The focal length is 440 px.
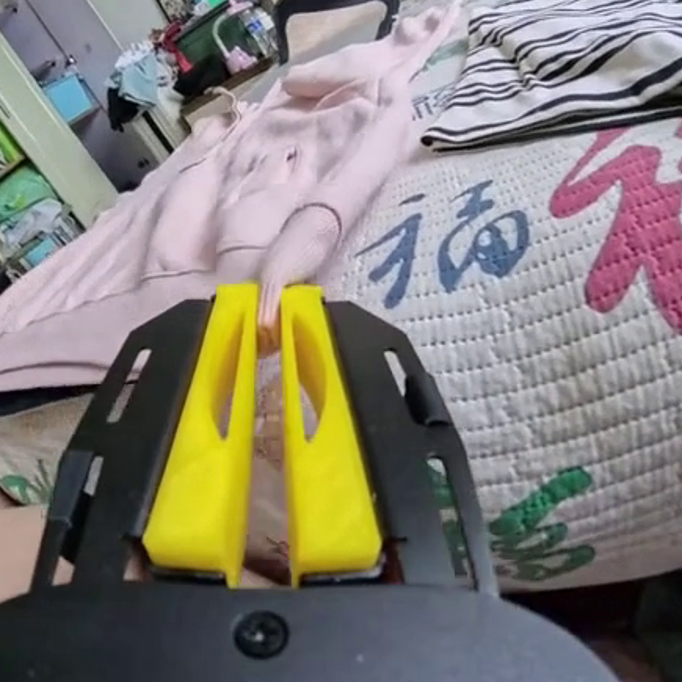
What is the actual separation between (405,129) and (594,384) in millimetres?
305

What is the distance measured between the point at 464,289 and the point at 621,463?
0.12 meters

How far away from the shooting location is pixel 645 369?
0.595 ft

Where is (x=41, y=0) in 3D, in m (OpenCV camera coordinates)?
(-2.078, -2.423, 2.043)

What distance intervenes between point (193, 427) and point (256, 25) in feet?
8.12

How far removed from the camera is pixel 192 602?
4.9 cm

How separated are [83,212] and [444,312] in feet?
9.57

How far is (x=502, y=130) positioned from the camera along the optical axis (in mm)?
321

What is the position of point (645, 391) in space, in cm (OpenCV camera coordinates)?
(14.1, 2.6, 18.1)

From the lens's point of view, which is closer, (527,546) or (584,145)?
(527,546)

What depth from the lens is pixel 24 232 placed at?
1.47 m

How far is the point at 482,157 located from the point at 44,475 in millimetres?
533

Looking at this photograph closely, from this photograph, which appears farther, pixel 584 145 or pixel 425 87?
pixel 425 87

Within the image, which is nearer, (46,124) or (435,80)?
(435,80)

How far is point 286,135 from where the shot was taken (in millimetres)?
514

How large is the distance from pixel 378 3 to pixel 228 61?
88.5cm

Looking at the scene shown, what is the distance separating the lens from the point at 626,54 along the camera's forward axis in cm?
27.9

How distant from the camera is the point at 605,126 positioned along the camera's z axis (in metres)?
0.27

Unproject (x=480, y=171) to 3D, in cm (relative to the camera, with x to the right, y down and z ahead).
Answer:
(10.8, -12.3, 30.9)

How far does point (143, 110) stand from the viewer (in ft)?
6.94

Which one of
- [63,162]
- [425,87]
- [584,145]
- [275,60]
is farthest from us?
[63,162]

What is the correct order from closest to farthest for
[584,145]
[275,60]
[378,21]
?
[584,145]
[378,21]
[275,60]

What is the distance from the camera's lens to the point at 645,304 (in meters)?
0.19
